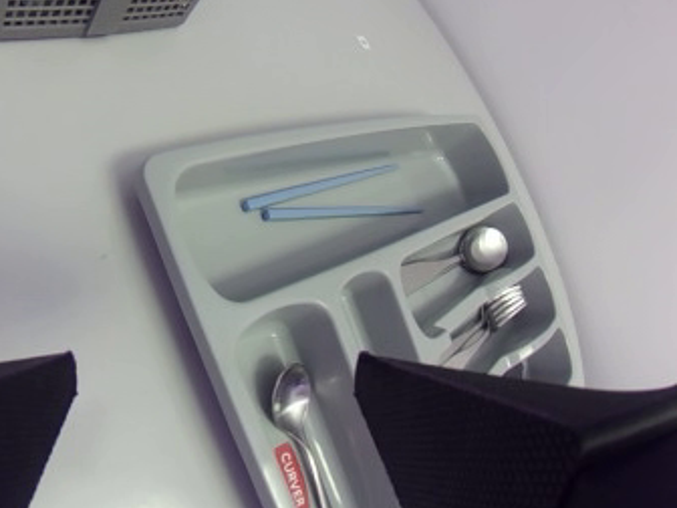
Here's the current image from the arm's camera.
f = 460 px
Which has the lower depth value, the surface at 178,432 or the surface at 327,460?
Answer:
the surface at 178,432
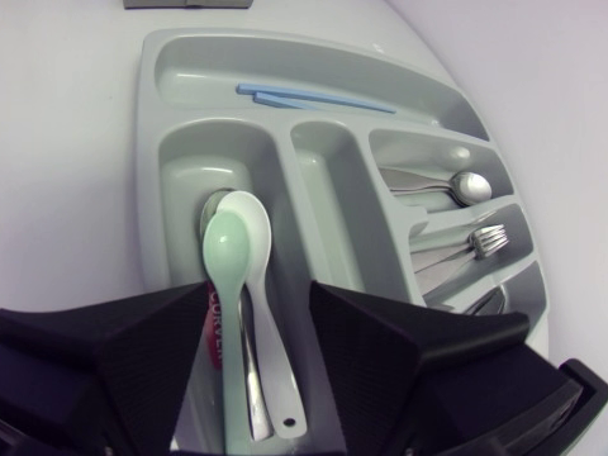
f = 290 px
Which has the lower depth value, the surface at 317,398 or the surface at 417,77?
Answer:
the surface at 317,398
